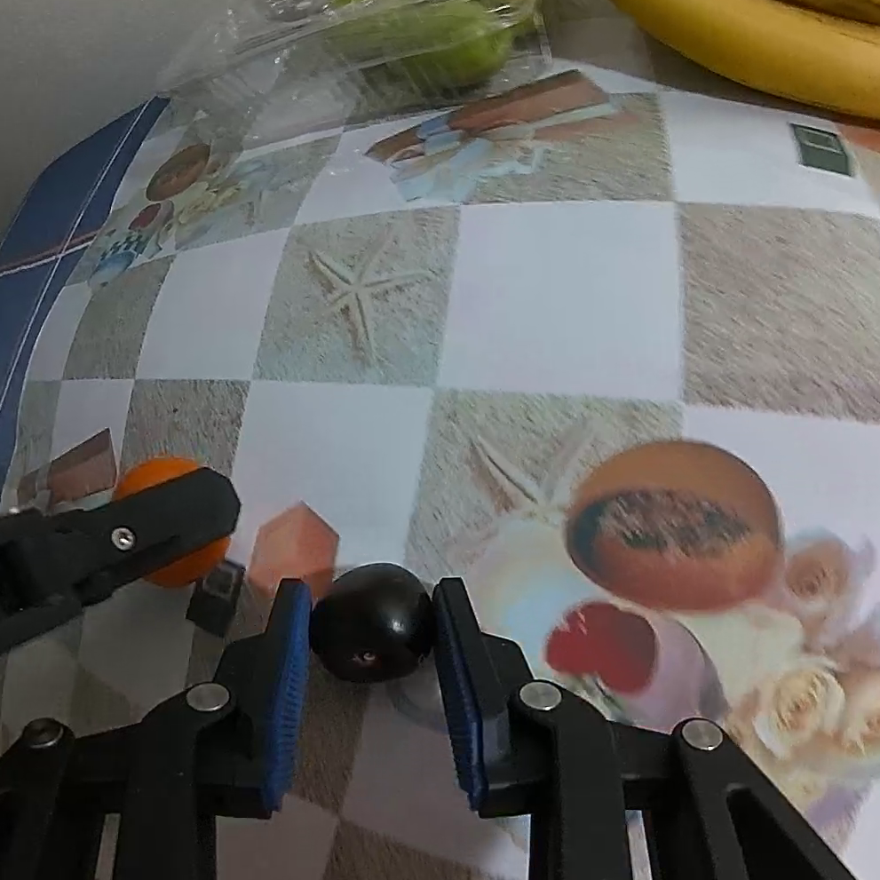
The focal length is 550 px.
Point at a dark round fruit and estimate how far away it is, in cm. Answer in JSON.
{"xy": [372, 627], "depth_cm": 11.1}
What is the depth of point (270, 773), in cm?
6.7
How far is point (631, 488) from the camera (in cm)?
11.5
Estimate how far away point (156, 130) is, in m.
0.30
